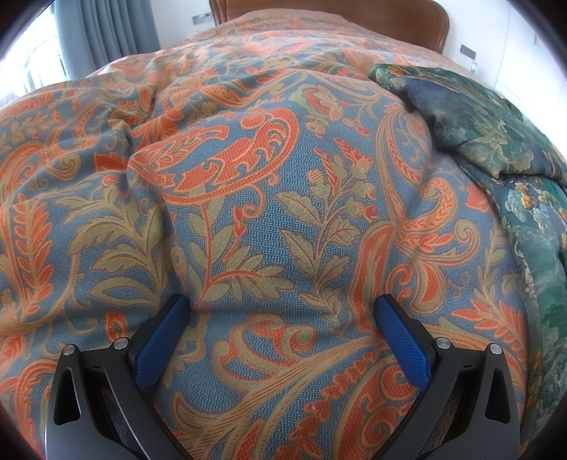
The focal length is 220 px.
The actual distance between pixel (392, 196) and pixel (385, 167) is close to 0.7 in.
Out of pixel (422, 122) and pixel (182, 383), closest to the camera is pixel (182, 383).
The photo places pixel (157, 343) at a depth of 2.2 in.
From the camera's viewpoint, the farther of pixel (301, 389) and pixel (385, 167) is pixel (385, 167).
